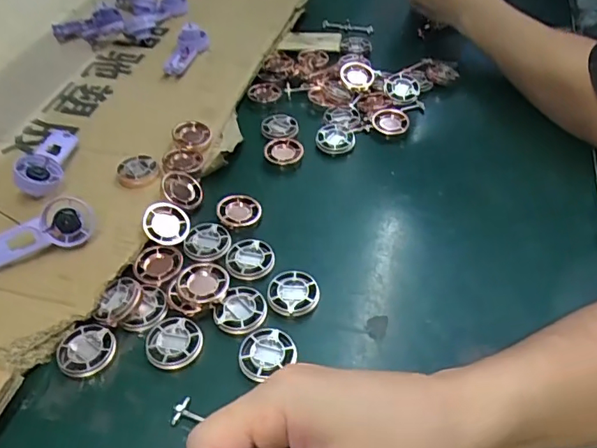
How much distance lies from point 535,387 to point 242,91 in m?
0.44

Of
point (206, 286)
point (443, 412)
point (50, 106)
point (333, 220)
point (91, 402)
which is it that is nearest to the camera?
point (443, 412)

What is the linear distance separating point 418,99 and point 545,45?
151 mm

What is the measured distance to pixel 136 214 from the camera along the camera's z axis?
448mm

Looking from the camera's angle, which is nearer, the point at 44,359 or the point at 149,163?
the point at 44,359

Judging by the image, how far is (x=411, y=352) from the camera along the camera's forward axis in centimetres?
37.1

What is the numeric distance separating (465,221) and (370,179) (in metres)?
0.10

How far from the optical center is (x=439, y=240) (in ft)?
1.43

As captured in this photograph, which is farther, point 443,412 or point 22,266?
point 22,266

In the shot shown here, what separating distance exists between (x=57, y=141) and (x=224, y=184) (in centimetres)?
17.4

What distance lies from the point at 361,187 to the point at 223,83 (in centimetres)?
22.2

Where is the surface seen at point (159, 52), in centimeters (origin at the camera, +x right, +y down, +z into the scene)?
(-17.3, -21.5, 64.0)

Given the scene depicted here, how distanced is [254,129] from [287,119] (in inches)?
1.46

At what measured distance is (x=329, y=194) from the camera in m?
0.48

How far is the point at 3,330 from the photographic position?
371mm

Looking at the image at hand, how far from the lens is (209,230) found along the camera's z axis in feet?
1.45

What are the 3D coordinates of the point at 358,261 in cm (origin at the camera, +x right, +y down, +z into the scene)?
(4.9, 3.1, 42.3)

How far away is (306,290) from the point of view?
1.293ft

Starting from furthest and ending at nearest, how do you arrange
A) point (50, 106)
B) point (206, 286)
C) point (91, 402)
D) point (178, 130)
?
1. point (50, 106)
2. point (178, 130)
3. point (206, 286)
4. point (91, 402)

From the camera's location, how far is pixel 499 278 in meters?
0.41

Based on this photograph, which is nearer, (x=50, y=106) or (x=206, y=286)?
(x=206, y=286)

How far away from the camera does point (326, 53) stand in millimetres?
643

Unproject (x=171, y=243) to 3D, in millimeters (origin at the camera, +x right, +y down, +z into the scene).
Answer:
(-108, 16, 433)
